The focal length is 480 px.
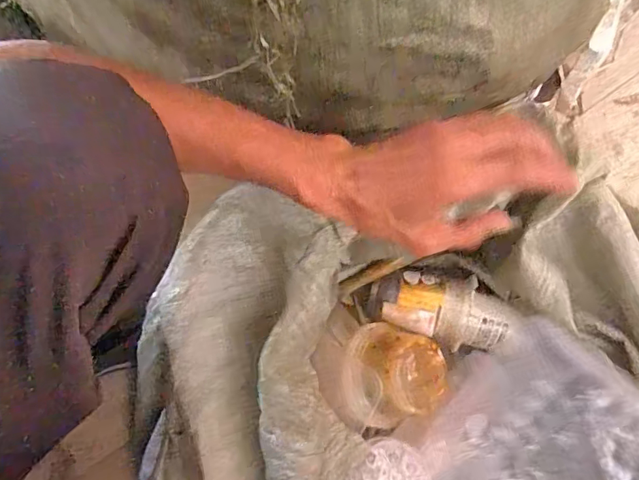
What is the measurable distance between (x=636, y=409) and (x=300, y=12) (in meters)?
0.347

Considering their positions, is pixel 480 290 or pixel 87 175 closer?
pixel 87 175

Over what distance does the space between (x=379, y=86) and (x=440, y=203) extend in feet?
0.488

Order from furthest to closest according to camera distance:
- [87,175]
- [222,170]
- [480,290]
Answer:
[480,290], [222,170], [87,175]

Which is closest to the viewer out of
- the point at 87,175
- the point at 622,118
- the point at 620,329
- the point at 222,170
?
the point at 87,175

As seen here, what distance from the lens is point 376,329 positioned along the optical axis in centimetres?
53.7

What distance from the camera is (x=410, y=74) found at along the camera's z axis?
39.4cm

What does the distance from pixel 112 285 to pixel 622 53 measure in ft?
2.483

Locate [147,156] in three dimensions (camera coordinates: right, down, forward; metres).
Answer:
(-0.110, -0.053, 0.303)

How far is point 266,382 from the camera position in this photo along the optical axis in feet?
1.480

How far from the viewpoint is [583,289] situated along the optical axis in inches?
18.64

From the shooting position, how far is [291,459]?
1.410 feet

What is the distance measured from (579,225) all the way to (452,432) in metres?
0.247

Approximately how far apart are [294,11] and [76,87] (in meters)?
0.146

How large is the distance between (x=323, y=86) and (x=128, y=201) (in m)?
0.184

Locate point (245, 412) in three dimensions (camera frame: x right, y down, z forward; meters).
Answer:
(-0.072, 0.167, 0.459)

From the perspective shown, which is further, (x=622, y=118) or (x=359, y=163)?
(x=622, y=118)

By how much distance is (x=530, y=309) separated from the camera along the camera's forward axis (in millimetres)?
483

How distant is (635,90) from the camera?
27.03 inches

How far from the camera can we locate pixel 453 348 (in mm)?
541

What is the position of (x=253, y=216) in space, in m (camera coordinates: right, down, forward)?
(-0.066, -0.023, 0.473)

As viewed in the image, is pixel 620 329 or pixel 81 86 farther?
pixel 620 329

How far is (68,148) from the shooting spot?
282 mm
